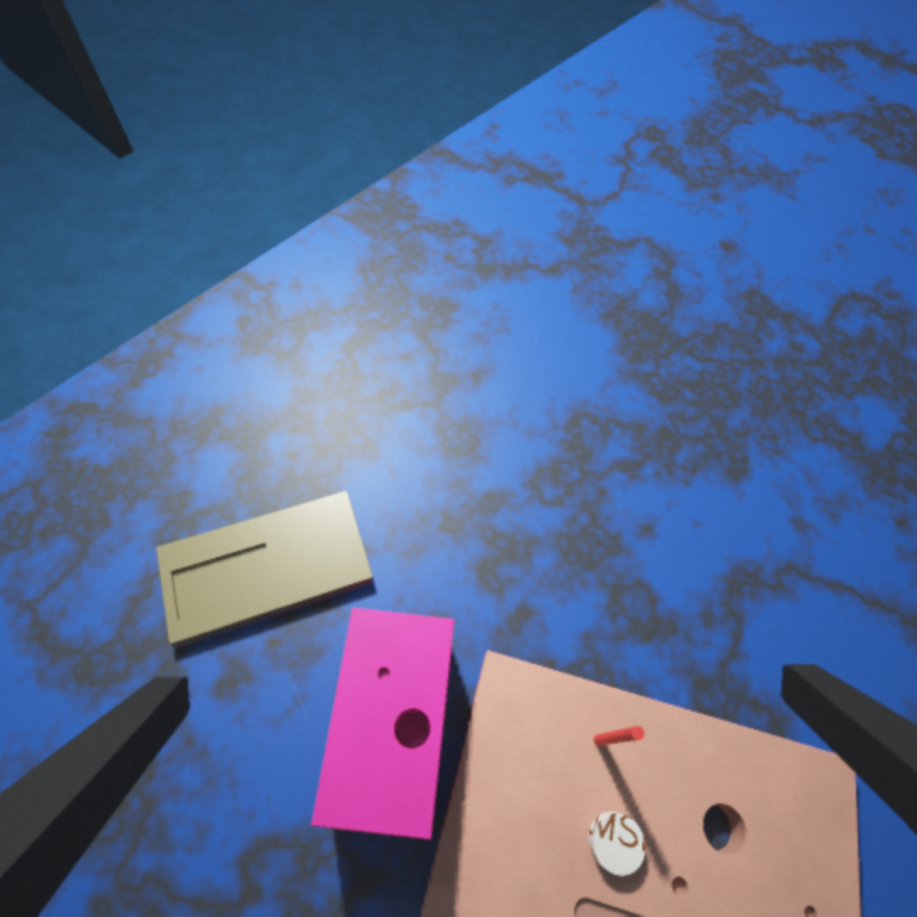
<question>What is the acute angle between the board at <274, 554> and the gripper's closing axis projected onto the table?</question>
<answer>19 deg</answer>
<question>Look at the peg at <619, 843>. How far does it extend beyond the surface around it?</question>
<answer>1.0 centimetres</answer>
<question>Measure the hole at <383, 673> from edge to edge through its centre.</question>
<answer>0.6 centimetres</answer>
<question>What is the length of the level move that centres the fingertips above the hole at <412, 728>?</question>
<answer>1.8 centimetres</answer>
